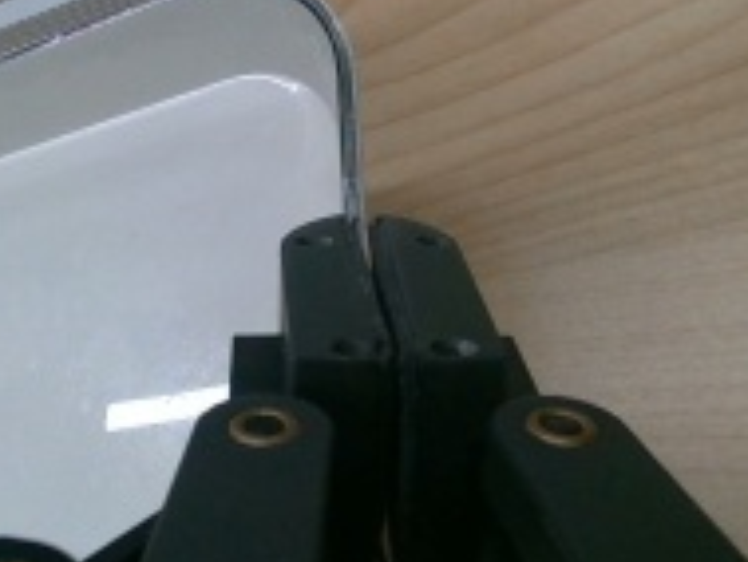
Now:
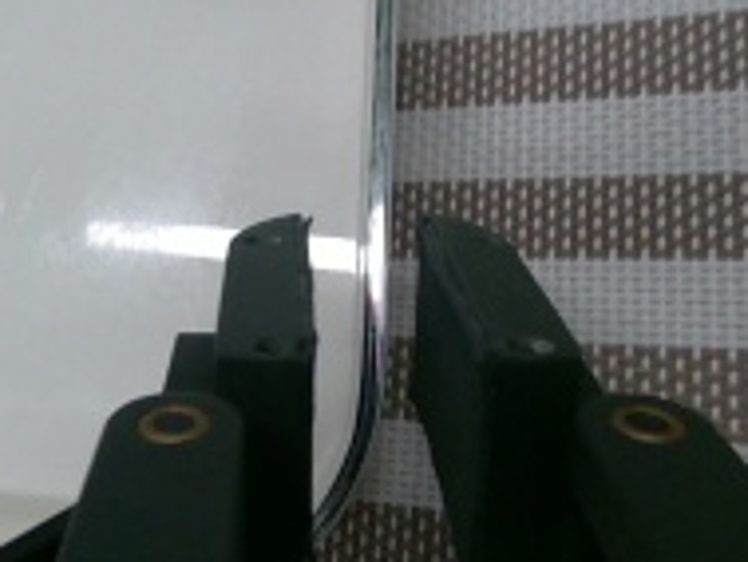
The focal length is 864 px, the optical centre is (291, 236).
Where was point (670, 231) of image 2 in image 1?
out of view
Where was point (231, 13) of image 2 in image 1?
out of view
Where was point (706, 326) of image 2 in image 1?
out of view
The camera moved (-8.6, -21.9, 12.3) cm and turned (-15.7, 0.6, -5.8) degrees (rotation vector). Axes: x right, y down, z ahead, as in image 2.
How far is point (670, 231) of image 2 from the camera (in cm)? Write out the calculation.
Match in image 1: out of view, so can't triangulate
Depth ~ 11.1 cm
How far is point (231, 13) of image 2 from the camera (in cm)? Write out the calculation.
Match in image 1: out of view, so can't triangulate
Depth ~ 14.6 cm
